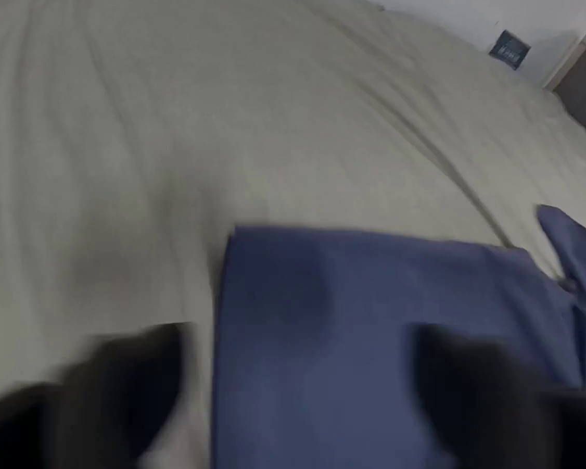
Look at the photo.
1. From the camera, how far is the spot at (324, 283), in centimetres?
18.5cm
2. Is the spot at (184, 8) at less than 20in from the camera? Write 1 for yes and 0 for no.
1
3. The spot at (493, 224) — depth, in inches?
10.9in
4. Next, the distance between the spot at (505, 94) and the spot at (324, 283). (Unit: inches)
27.5in
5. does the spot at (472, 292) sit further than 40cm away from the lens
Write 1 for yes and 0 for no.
0
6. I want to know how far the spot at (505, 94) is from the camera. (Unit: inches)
21.1in
